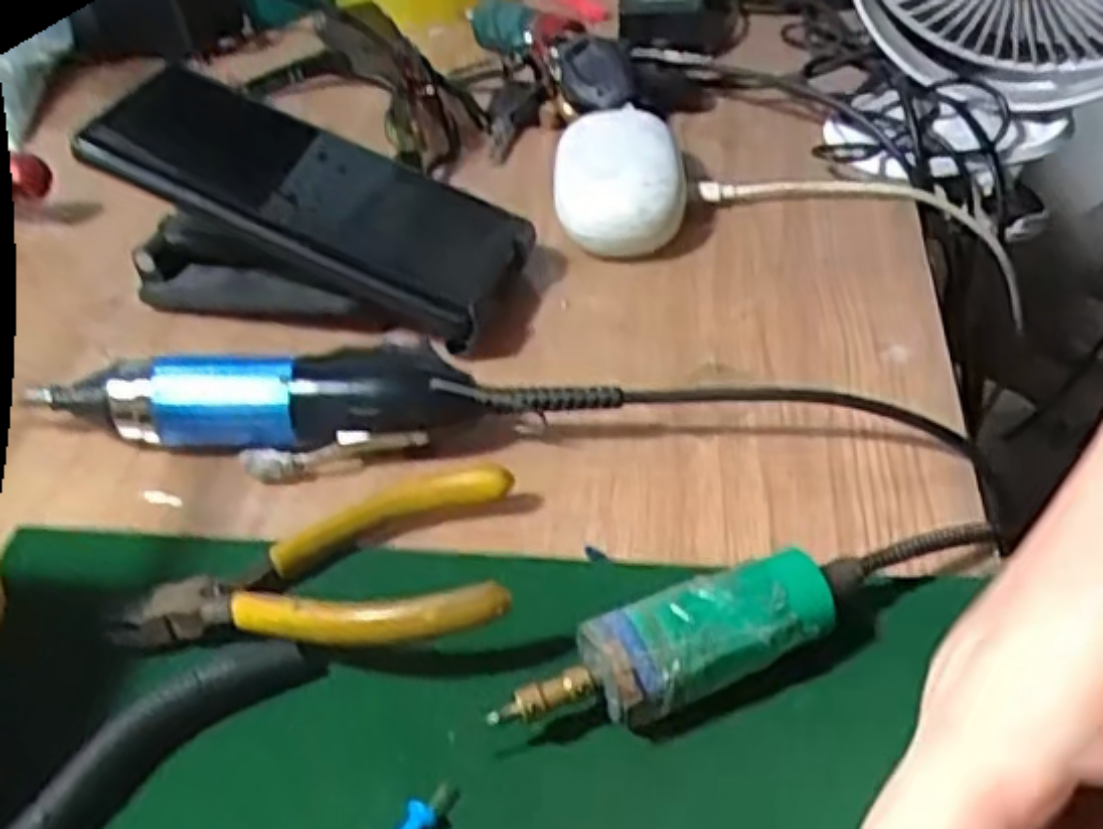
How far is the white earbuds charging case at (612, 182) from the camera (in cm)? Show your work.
Edge pixels: (626, 105), (625, 259)
Physical size parallel to the image plane ≈ 6.8 cm
Apparent size = √((626 − 625)² + (259 − 105)²) = 154 px
Focal length ≈ 1140 px
Distance from the camera = focal length × physical size ÷ apparent size = 1140 × 6.8 ÷ 154 = 50.3 cm
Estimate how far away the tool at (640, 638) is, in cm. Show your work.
Edge pixels: (489, 722), (831, 588)
Physical size parallel to the image plane ≈ 9.7 cm
Apparent size = √((831 − 489)² + (722 − 588)²) = 367 px
Distance from the camera = focal length × physical size ÷ apparent size = 1140 × 9.7 ÷ 367 = 30.1 cm
